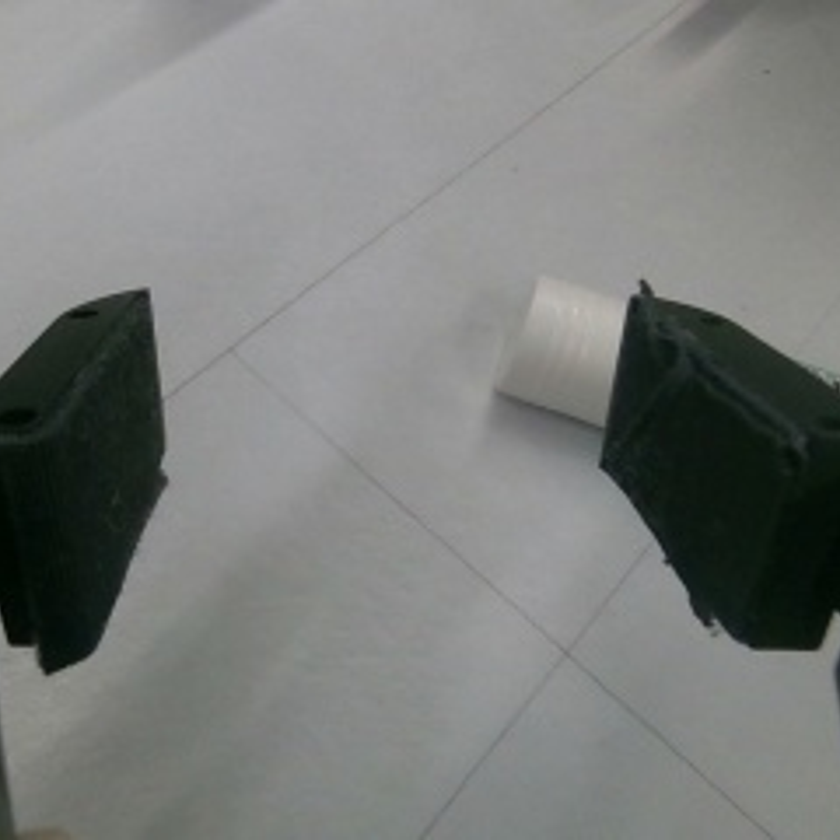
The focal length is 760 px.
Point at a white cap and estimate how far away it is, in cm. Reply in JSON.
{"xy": [561, 358], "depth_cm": 14.8}
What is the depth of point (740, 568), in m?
0.081
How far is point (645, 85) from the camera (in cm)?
22.1
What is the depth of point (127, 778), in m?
0.123
